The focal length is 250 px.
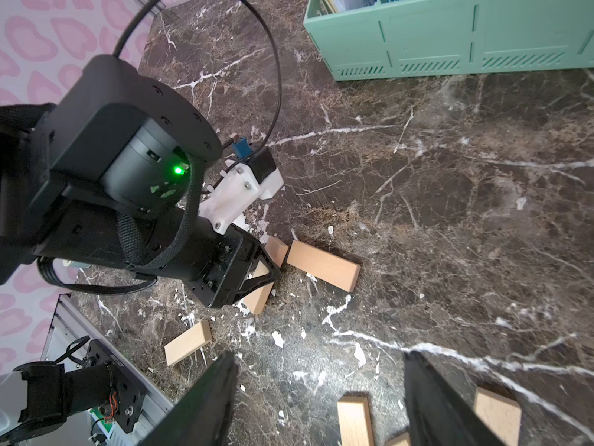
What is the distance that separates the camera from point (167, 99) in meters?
0.150

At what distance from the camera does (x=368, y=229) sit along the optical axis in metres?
0.282

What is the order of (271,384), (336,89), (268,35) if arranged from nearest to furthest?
(271,384), (336,89), (268,35)

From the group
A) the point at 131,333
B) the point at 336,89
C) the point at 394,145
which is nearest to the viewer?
the point at 394,145

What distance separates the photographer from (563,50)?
0.631ft

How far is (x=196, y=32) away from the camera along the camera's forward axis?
0.553 metres

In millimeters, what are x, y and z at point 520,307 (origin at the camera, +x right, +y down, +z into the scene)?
(193, 68, 199)

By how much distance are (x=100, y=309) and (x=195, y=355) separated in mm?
312

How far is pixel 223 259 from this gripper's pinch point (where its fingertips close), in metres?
0.155

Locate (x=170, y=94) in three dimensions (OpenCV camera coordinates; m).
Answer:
(-0.073, -0.070, 0.152)

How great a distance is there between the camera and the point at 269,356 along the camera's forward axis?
0.325 m

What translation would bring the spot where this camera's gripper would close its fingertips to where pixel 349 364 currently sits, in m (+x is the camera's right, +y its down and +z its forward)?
(0.049, 0.093, 0.174)

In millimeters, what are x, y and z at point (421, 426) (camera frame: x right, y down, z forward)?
(41, 62, 78)

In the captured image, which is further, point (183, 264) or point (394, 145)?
point (394, 145)

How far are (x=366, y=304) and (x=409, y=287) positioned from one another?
49 millimetres

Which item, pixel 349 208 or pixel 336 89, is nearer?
pixel 349 208

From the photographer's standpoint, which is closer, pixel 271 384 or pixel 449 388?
pixel 449 388

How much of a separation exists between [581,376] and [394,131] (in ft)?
0.852

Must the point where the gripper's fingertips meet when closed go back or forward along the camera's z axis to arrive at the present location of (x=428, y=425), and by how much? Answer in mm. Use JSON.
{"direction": "back", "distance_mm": 21}

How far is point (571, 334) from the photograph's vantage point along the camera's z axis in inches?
7.06

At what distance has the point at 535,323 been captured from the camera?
19.2 cm

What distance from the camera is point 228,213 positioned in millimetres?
237

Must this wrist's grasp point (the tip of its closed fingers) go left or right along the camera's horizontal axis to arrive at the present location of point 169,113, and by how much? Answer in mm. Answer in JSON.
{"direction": "left", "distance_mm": 80}

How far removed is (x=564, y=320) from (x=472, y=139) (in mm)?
167

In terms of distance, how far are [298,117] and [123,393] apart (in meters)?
0.524

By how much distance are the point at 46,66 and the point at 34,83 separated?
0.137 feet

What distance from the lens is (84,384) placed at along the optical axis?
444mm
